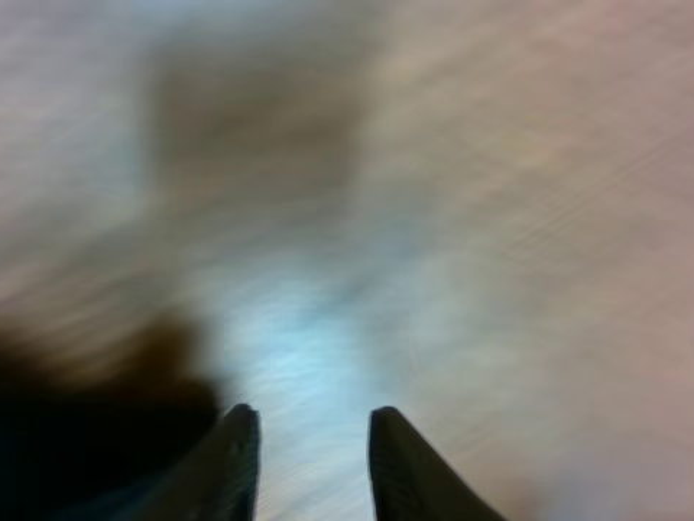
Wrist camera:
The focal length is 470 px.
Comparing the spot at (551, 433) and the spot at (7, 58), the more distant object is the spot at (551, 433).
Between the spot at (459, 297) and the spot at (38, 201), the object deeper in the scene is the spot at (459, 297).
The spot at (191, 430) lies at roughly twenty centimetres from the camera.
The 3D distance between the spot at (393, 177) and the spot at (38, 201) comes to twelve centimetres.
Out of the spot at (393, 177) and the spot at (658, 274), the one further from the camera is the spot at (658, 274).
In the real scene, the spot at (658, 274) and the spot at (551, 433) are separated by nine centimetres, point to point.
